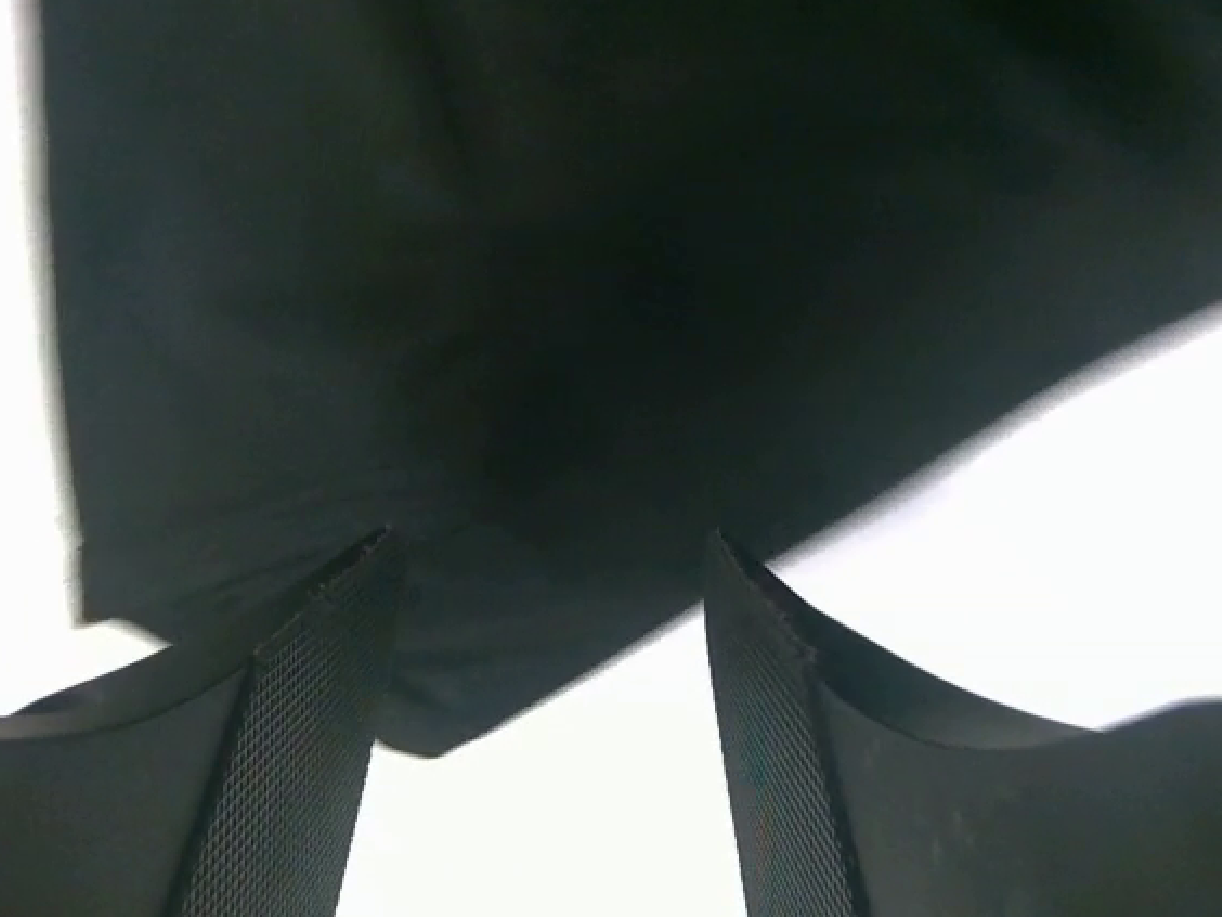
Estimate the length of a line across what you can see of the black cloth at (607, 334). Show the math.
Real span: about 25.9 cm
Edges: (59, 334), (1142, 334)
Apparent span = 1142 - 59 = 1083 px
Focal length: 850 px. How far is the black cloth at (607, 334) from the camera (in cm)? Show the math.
Depth = focal length * real span / apparent span = 850 * 25.9 / 1083 = 20.3 cm
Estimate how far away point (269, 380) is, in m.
0.206
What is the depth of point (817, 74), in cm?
17.9
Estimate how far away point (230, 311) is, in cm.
20.0
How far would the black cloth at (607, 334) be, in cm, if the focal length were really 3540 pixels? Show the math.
Depth = focal length * real span / apparent span = 3540 * 25.9 / 1083 = 84.7 cm
